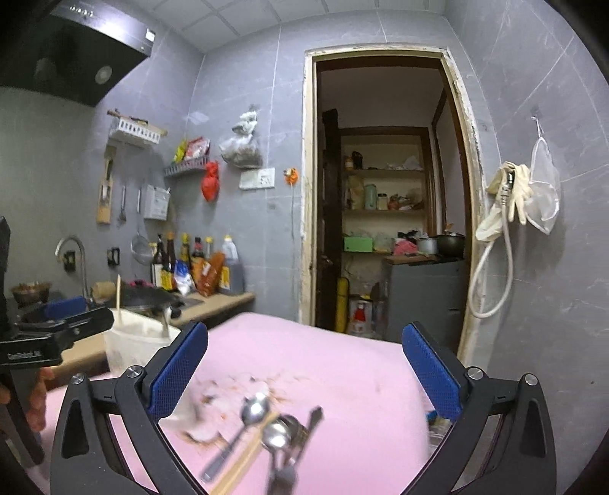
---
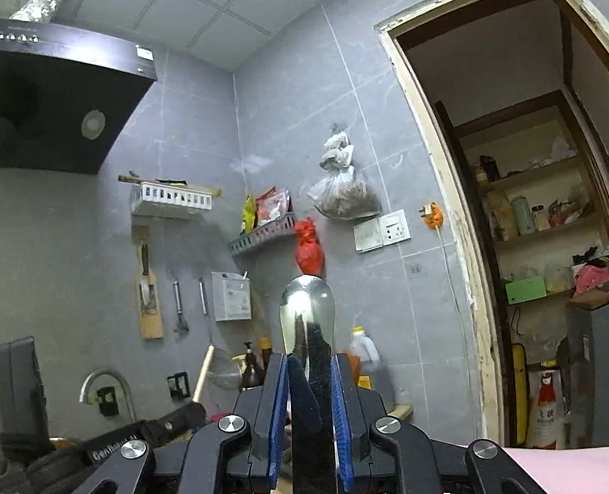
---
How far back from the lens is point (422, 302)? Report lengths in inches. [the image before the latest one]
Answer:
44.0 in
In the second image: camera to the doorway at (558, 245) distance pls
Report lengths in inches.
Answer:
60.0 in
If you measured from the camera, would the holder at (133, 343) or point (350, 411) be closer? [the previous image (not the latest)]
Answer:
The holder at (133, 343)
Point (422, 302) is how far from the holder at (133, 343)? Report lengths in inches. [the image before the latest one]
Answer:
49.2 in
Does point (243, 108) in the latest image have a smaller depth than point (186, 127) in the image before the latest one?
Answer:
Nope
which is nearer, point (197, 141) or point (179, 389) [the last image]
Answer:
Point (179, 389)
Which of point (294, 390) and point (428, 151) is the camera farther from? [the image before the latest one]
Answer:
Point (428, 151)
